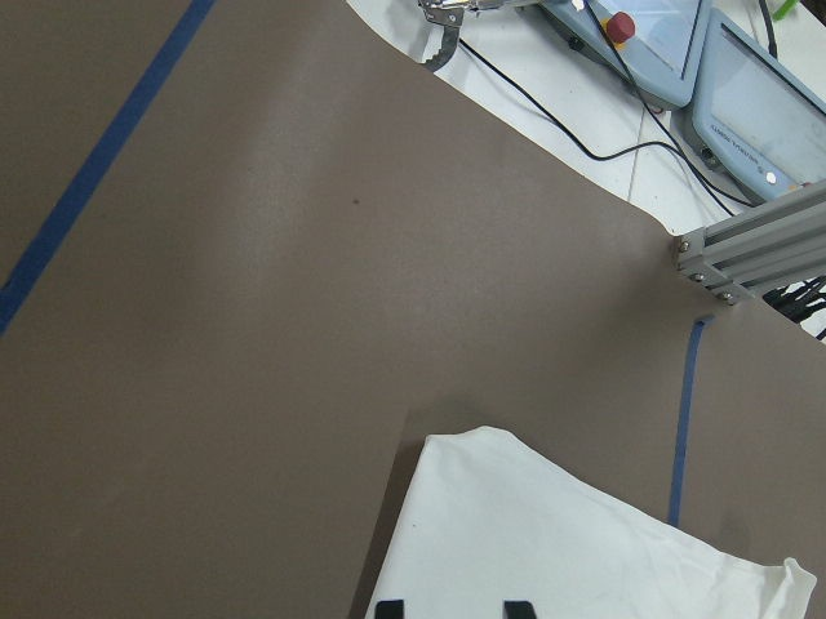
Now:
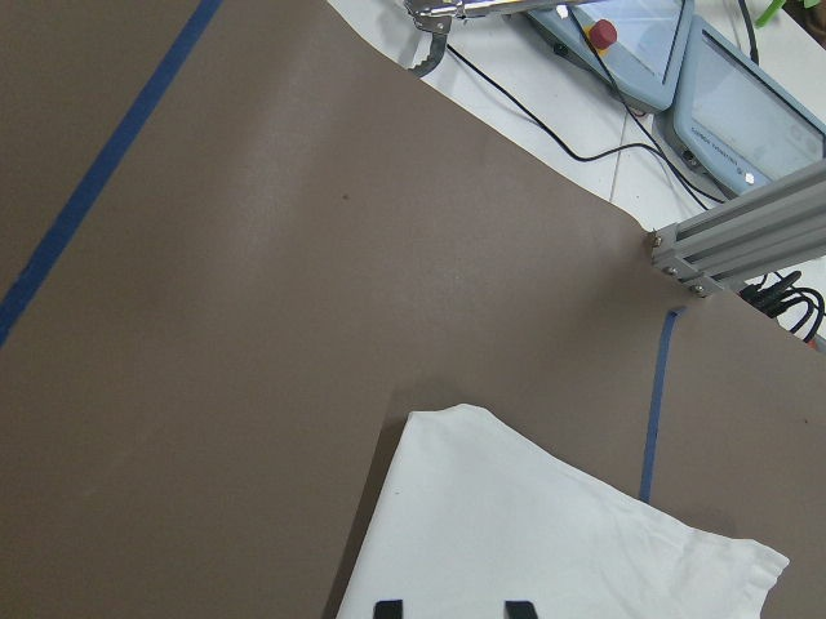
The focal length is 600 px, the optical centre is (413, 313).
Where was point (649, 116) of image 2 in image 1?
[667, 113]
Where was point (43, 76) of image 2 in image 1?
[26, 72]
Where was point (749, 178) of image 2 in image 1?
[770, 177]
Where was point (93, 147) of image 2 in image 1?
[81, 149]
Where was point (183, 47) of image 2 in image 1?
[180, 39]
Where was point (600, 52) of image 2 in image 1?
[618, 46]
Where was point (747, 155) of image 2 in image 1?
[768, 153]
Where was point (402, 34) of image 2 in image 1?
[411, 26]
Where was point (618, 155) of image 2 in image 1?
[636, 154]
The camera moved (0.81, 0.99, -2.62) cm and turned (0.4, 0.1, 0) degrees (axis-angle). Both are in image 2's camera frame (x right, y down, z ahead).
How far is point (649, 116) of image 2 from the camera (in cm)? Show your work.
Same point in image 1: (667, 113)
Lens distortion: small
Without the rotation = (667, 113) rotated by (-0.4, -0.1, 0) degrees = (665, 118)
Disparity in x = 665 - 649 = 16 px
Pixels from centre = 665 - 413 = 252 px
Depth = (focal length * move right - pixels from centre * move ahead) / disparity = (600 * 0.81 - 252 * (-2.62)) / 16 = (486 - (-660.24)) / 16 = 1146.24 / 16 = 71.6 cm
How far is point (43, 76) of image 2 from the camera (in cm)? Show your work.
Same point in image 1: (26, 72)
Lens distortion: small
Without the rotation = (26, 72) rotated by (-0.4, -0.1, 0) degrees = (26, 77)
Disparity in x = 26 - 43 = -17 px
Pixels from centre = 26 - 413 = -387 px
Depth = (focal length * move right - pixels from centre * move ahead) / disparity = (600 * 0.81 - (-387) * (-2.62)) / (-17) = (486 - 1013.94) / (-17) = -527.94 / (-17) = 31.1 cm
